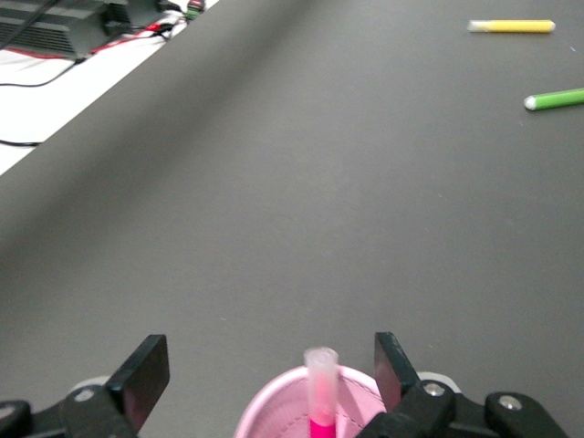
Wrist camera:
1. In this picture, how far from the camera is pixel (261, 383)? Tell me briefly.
The camera is 27.1 cm from pixel (261, 383).
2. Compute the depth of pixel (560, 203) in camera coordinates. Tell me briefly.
The depth is 36.5 cm.
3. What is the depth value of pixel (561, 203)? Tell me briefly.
36.5 cm from the camera.
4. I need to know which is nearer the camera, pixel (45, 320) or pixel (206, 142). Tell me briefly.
Pixel (45, 320) is closer.
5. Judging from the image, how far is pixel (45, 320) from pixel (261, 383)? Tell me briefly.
It's about 20.5 cm.
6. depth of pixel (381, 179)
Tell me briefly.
Around 40.1 cm.
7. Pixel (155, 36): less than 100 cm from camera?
Yep
